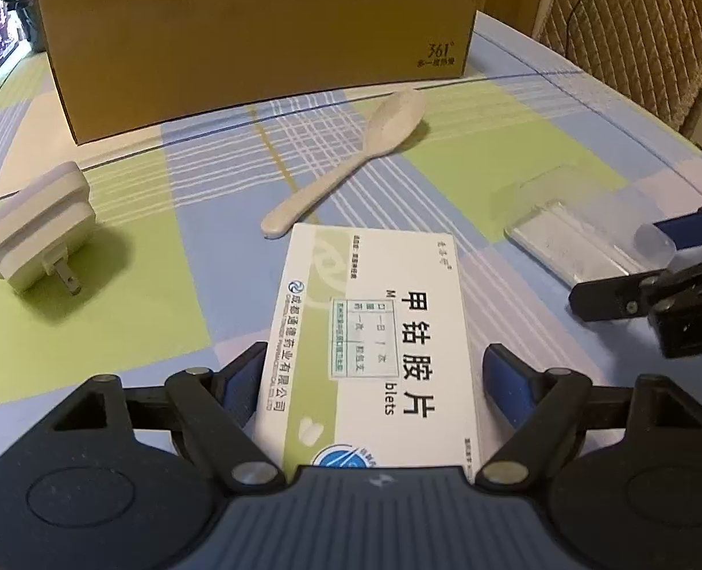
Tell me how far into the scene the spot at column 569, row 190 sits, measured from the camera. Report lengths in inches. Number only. 9.9
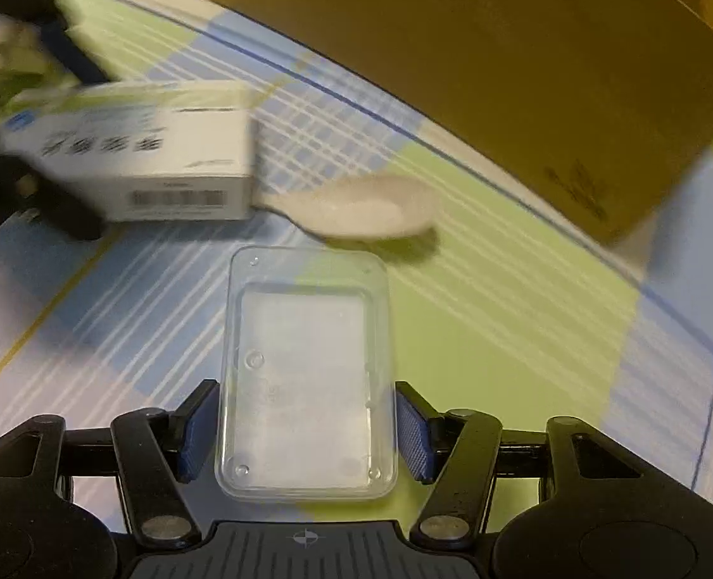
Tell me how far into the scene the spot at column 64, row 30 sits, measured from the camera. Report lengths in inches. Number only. 6.2
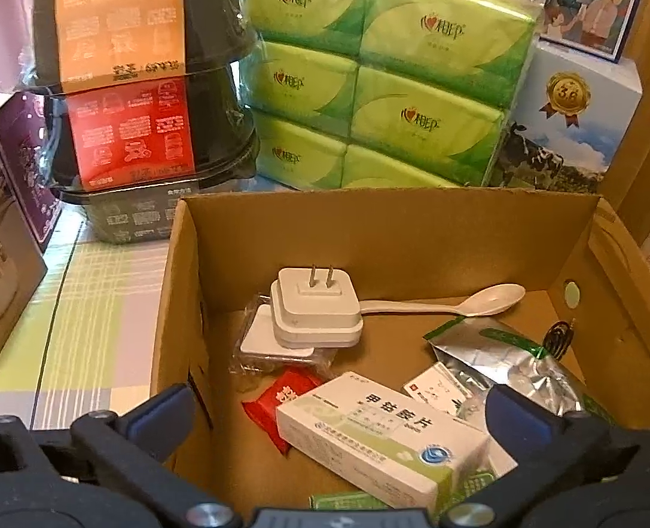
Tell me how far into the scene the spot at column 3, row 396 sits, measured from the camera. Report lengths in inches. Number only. 11.7
